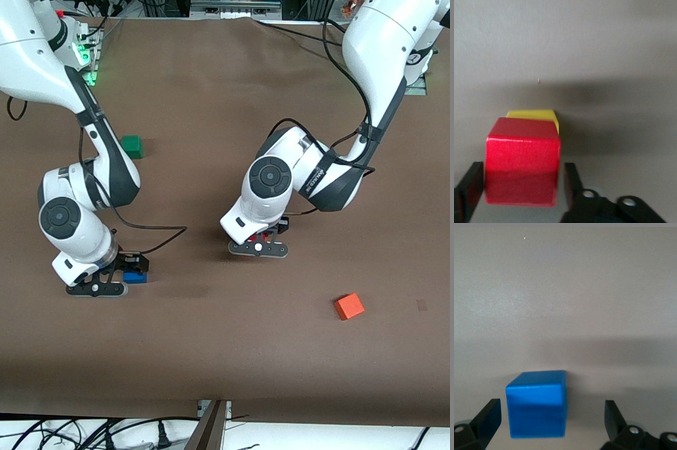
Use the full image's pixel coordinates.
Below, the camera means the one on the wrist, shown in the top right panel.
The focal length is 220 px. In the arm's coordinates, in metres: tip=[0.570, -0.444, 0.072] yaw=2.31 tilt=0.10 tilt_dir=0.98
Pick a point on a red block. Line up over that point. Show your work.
Red block: pixel (522, 163)
Going straight down, the gripper lands at: (523, 173)
Error right in the image: about 0.001 m
Error up in the image: about 0.016 m
Image right, in the arm's axes = (cos(yaw), sin(yaw)) = (cos(2.31), sin(2.31)) = (-0.674, 0.739)
Image up, in the arm's axes = (-sin(yaw), cos(yaw)) = (-0.739, -0.674)
Move = error right * image right + error up * image up = 0.001 * (-0.674, 0.739) + 0.016 * (-0.739, -0.674) = (-0.012, -0.010) m
Target = tip + move = (0.570, -0.444) + (-0.012, -0.010) = (0.558, -0.454) m
Length of the move = sqrt((-0.012)^2 + (-0.010)^2) = 0.016 m
Lined up already (within 0.02 m)? 0.016 < 0.02, so yes
